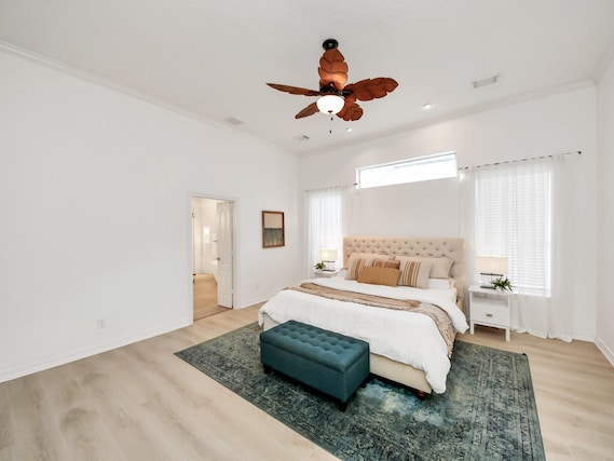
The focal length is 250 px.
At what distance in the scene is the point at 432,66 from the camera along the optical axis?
2868mm

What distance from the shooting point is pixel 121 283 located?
3512 mm

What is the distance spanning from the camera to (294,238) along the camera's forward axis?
6197mm

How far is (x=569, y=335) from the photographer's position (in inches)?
125

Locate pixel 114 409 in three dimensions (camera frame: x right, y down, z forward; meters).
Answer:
(-1.63, 1.53, 2.26)

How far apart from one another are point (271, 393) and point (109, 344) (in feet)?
7.83

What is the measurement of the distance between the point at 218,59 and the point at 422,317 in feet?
11.3

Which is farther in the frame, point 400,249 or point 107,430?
point 400,249

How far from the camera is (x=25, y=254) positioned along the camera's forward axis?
2857 millimetres

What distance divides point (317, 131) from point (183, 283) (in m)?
3.55

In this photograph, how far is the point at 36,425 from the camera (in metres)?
2.11

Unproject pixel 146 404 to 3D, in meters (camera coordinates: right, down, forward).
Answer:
(-1.40, 1.53, 2.31)

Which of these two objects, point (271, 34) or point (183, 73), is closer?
point (271, 34)

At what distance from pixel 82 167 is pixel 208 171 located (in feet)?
5.42

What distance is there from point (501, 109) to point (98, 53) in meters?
5.18

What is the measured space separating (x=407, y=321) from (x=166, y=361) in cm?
276

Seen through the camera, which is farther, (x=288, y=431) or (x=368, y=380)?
(x=368, y=380)

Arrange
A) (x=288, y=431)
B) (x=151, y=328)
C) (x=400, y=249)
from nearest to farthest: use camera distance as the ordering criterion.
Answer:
(x=288, y=431), (x=151, y=328), (x=400, y=249)

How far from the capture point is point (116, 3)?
2.21 metres

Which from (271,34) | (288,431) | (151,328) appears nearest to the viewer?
(288,431)

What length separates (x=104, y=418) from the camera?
2.16 metres

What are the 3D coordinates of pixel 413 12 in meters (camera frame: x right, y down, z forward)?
(0.93, -1.89, 2.17)

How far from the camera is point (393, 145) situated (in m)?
4.73
